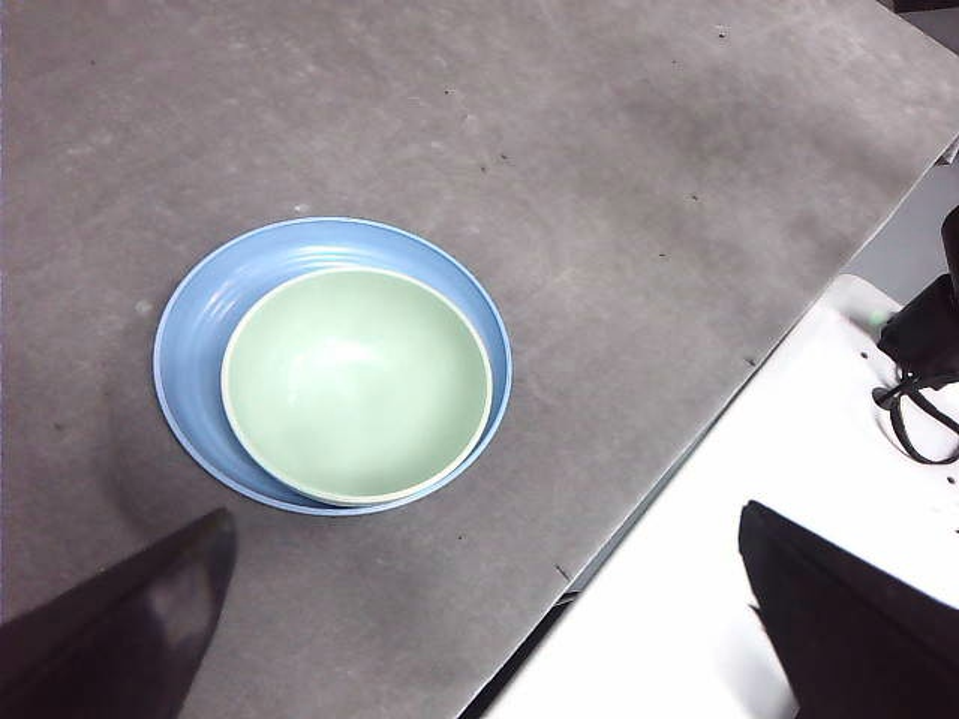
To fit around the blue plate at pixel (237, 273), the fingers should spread 0.202 meters.
